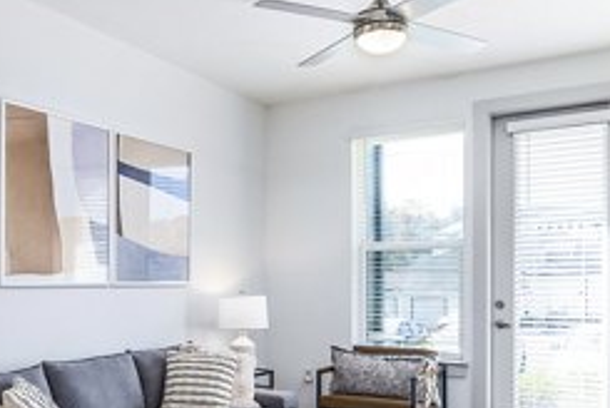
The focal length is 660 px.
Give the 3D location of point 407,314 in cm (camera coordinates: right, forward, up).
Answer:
(81, 531, -92)

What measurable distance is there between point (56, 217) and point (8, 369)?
920 millimetres

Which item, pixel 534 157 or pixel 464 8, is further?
pixel 534 157

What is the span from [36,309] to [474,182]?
322 centimetres

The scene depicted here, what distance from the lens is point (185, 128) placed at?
503 cm

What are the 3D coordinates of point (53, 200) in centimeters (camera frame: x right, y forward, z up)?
(-147, 381, 1)

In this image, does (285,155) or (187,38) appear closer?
(187,38)

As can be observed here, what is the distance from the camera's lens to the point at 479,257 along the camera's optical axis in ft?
16.3

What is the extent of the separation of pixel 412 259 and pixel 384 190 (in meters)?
0.64

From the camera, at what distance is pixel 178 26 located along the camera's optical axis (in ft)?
14.0

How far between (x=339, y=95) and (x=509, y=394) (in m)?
2.76

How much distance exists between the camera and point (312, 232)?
18.6 ft

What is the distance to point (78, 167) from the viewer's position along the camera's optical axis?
13.1 feet

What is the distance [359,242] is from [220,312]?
1.40 metres

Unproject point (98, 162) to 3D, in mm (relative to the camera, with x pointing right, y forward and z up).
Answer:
(-1299, 4160, 235)

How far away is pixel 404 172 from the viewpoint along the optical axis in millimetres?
5515

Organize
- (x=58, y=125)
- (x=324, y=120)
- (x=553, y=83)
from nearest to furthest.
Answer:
(x=58, y=125), (x=553, y=83), (x=324, y=120)

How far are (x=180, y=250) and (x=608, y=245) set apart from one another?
3.00 metres

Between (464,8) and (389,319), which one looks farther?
(389,319)

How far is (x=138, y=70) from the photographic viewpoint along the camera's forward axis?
4.61 meters

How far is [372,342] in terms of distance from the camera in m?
5.43

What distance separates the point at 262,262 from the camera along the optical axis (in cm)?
583

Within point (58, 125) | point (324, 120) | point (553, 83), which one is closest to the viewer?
point (58, 125)
